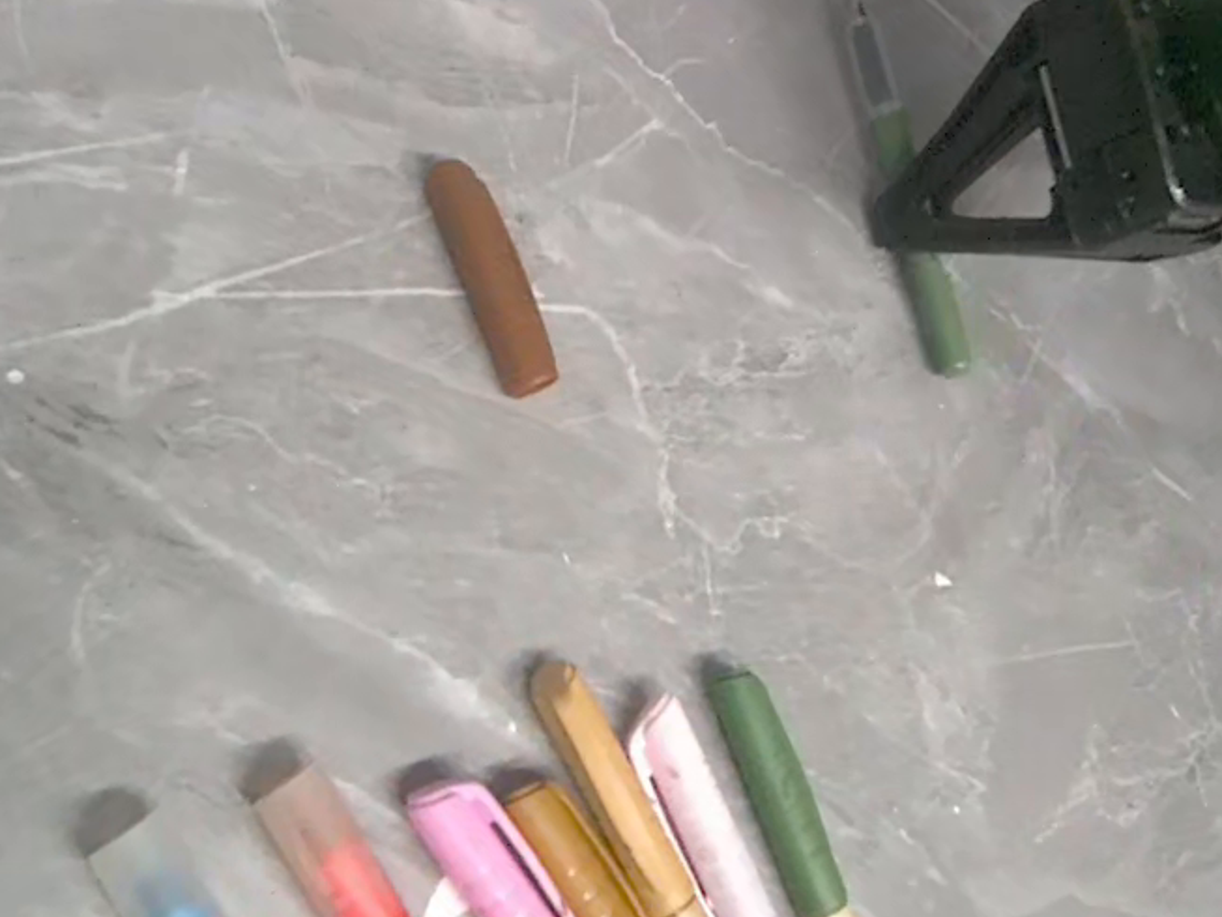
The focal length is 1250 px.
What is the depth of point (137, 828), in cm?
24.0
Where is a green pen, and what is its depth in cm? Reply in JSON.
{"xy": [934, 294], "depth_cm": 39.6}
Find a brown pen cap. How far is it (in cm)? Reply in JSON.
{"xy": [459, 201], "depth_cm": 31.1}
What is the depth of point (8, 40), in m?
0.278
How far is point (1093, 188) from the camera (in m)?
0.307
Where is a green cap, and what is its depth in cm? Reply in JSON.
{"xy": [771, 771], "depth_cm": 30.9}
